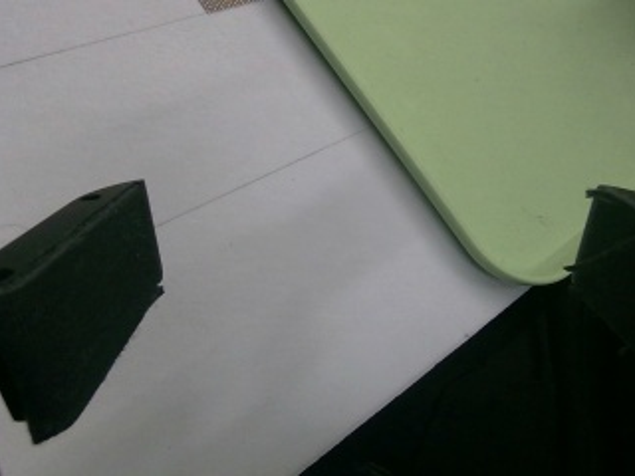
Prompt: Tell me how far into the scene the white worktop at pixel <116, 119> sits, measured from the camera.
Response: 7.2 inches.

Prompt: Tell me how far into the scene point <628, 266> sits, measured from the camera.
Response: 2.8 inches.

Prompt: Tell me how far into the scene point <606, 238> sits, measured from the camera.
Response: 3.1 inches.

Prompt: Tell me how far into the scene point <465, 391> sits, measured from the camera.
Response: 6.9 inches.

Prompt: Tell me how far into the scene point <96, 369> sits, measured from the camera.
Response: 2.9 inches.

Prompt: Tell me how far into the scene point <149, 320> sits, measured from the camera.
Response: 6.2 inches.

